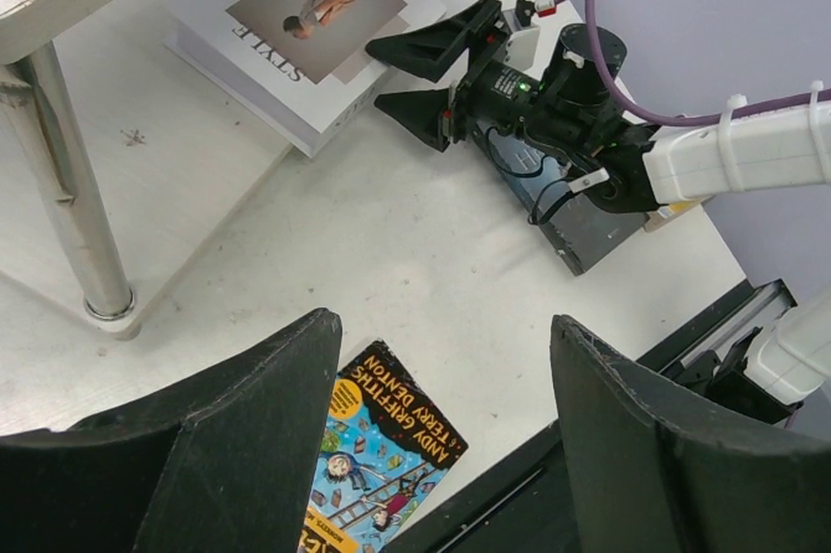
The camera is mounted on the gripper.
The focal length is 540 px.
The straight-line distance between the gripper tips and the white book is 41.2 centimetres.
